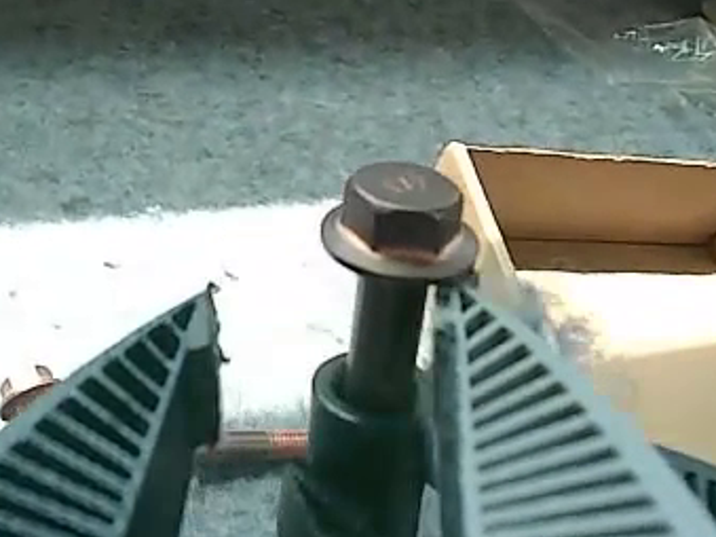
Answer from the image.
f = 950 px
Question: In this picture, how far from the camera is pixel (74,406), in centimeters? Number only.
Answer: 10.7

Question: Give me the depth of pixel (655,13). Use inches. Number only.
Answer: 22.5

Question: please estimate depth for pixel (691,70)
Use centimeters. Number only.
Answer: 53.0

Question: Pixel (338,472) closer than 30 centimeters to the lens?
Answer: Yes.

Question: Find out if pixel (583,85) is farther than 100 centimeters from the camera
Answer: No.

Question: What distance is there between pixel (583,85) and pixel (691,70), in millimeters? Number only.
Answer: 76

